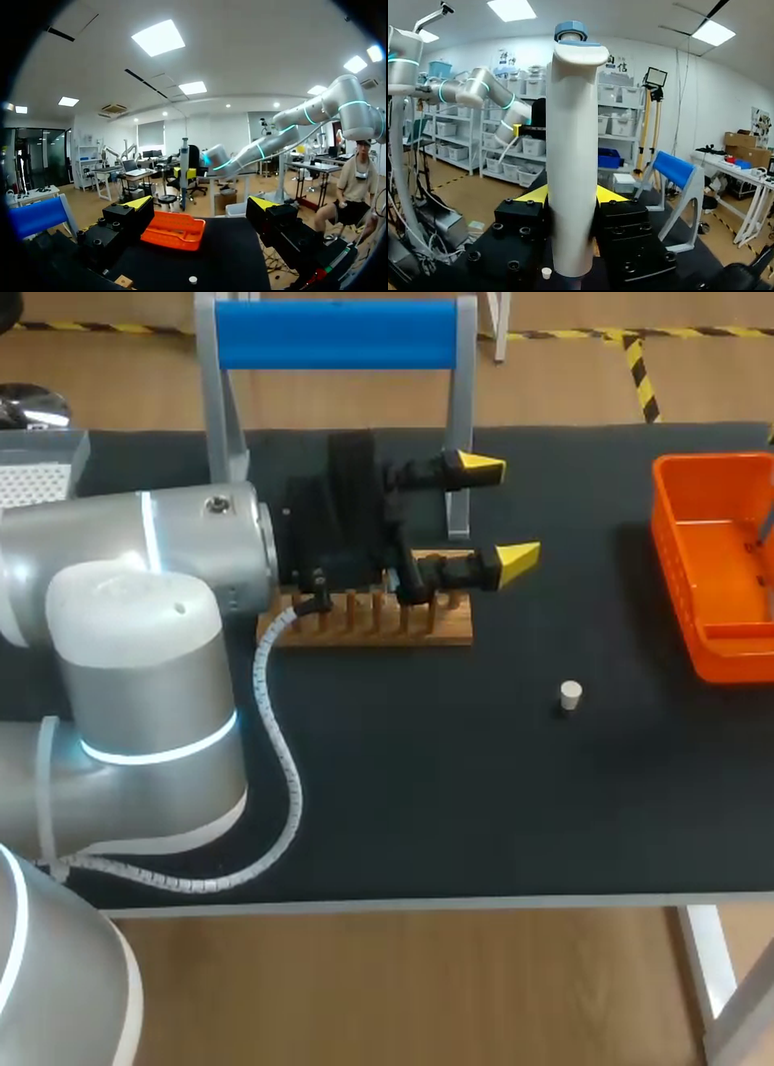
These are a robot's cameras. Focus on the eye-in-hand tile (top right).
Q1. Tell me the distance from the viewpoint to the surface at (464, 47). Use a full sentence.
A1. The distance from the camera to the surface at (464, 47) is 262 cm.

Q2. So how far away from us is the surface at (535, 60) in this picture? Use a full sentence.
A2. The camera is separated from the surface at (535, 60) by 258 cm.

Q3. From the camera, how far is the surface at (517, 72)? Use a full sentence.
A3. The surface at (517, 72) appears at a camera distance of 213 cm.

